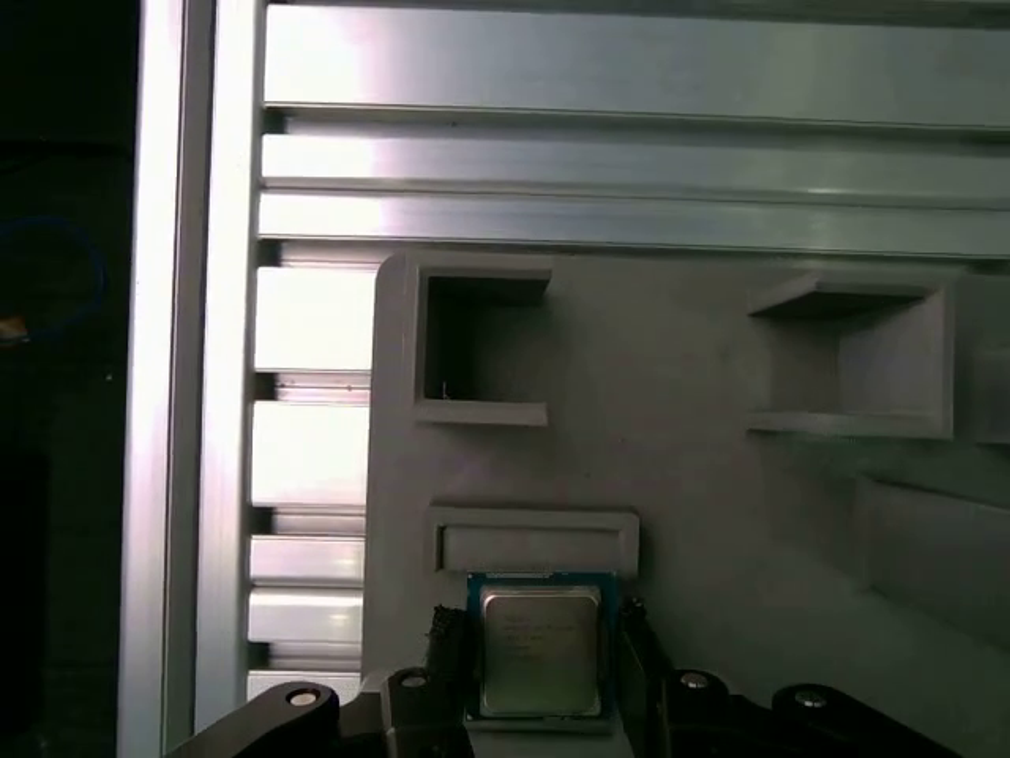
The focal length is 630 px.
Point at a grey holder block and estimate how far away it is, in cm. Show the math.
Position in the image: (471, 537)
Opposite edges: (429, 537), (639, 544)
Size in the image = sqrt((639 - 429)^2 + (544 - 537)^2) = 210 px
Real size: about 5.7 cm
Distance = focal length * real size / size in the image = 630 * 5.7 / 210 = 17.1 cm
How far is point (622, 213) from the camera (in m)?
0.19
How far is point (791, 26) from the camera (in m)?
0.19
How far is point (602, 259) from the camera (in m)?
0.18
